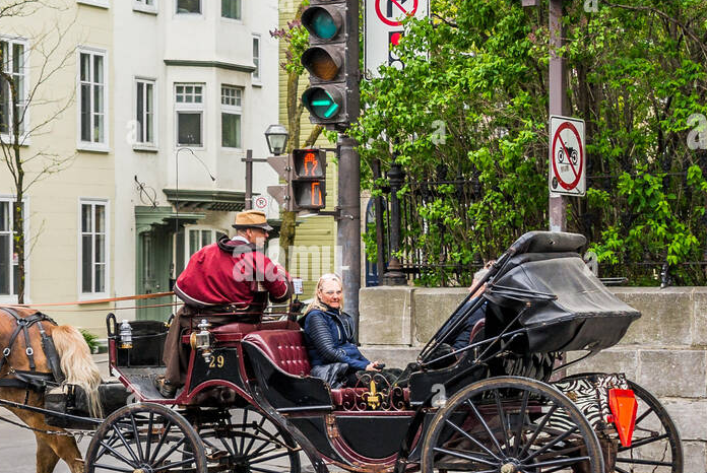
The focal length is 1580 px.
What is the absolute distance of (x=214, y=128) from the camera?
3593 centimetres

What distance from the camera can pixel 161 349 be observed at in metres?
11.7

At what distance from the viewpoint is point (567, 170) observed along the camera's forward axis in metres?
11.9

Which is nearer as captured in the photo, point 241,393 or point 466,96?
point 241,393

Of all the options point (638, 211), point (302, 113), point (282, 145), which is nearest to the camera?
point (638, 211)

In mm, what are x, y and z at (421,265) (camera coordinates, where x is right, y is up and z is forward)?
(611, -263, 14362)

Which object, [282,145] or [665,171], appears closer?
[665,171]

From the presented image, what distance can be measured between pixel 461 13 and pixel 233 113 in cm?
2223

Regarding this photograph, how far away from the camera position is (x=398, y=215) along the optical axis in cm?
1416

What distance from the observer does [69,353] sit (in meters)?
11.4

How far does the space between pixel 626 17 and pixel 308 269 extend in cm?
3125

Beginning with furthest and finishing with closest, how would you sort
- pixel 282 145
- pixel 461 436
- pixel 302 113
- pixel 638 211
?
1. pixel 302 113
2. pixel 282 145
3. pixel 638 211
4. pixel 461 436

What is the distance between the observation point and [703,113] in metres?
13.7

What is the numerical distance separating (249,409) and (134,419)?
1.05 meters

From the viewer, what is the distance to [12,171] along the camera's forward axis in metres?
29.1

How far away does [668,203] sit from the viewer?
13.4 m

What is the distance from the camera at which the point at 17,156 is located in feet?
90.9

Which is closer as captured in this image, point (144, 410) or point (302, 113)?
point (144, 410)

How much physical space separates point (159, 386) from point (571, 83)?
17.8 feet

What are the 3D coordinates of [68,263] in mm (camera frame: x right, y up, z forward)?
(-5850, -548, 32263)

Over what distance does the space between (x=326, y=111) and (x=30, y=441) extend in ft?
23.7

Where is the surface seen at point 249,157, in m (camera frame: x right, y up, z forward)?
(-2.21, 1.67, 33.62)

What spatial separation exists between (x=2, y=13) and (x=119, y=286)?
7.09m
